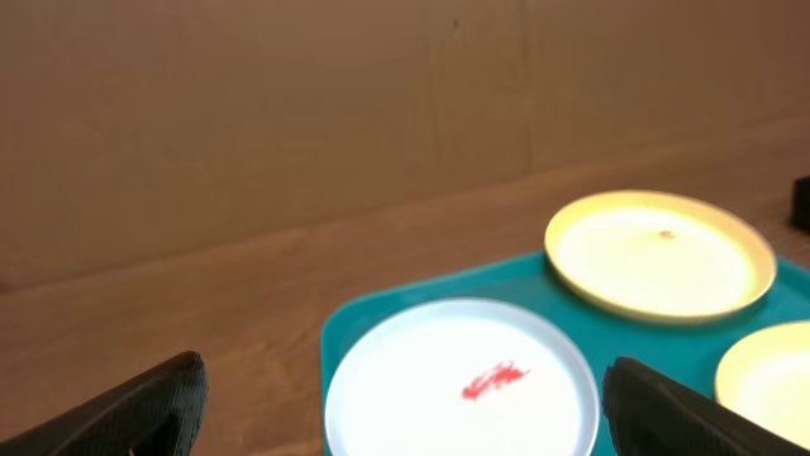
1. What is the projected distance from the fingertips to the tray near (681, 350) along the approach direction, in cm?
16.7 centimeters
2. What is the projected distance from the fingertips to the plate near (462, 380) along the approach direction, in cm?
16.0 centimeters
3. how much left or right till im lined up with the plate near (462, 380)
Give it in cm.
Right 4.3 centimeters
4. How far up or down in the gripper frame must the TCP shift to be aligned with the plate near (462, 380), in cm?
Down 16.9 centimeters
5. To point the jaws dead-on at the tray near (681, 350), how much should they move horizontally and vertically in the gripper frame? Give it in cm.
Right 21.0 centimeters, then down 14.6 centimeters
